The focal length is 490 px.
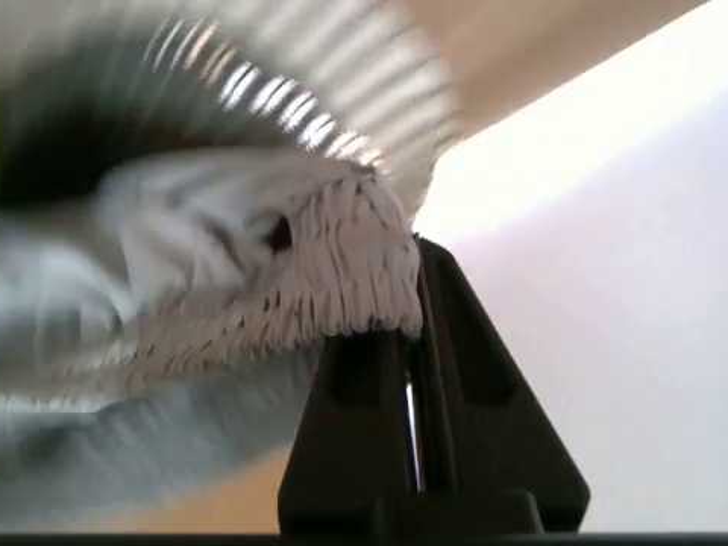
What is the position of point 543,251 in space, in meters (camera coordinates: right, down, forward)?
(0.287, -0.035, 0.789)

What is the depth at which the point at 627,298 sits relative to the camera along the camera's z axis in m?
0.670

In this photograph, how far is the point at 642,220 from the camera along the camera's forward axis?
2.227 feet

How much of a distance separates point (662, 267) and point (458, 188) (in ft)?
1.349

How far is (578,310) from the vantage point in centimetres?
72.1

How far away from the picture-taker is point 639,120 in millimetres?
718

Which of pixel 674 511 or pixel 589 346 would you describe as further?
pixel 589 346

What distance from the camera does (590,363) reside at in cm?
68.7

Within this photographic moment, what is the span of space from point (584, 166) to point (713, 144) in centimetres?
17.3

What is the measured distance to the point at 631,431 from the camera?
2.032 ft

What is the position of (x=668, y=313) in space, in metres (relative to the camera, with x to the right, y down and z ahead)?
(0.386, 0.051, 0.624)

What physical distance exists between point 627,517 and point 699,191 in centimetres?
41.9

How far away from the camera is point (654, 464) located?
59.0 centimetres

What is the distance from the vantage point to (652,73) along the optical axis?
0.713 m

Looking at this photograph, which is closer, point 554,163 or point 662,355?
point 662,355

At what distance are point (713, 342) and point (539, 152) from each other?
40.8 centimetres

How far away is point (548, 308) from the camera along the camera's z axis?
759 mm

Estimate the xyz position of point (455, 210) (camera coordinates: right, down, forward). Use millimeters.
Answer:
(177, -121, 957)

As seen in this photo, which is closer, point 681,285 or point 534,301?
point 681,285

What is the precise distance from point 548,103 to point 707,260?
38.5 centimetres

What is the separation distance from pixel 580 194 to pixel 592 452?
1.240ft
